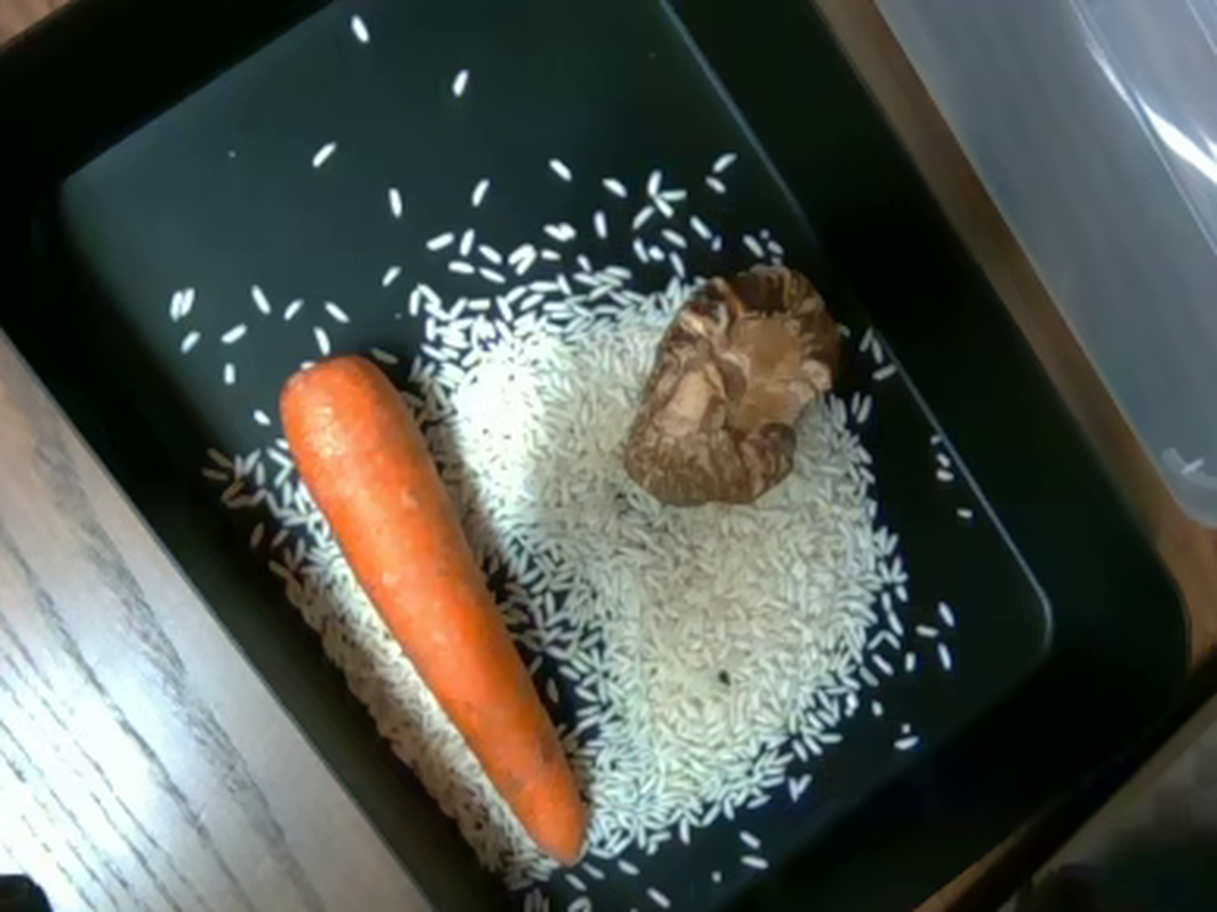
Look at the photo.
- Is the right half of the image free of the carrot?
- Yes
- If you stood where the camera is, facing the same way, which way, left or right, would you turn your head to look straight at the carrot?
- Left
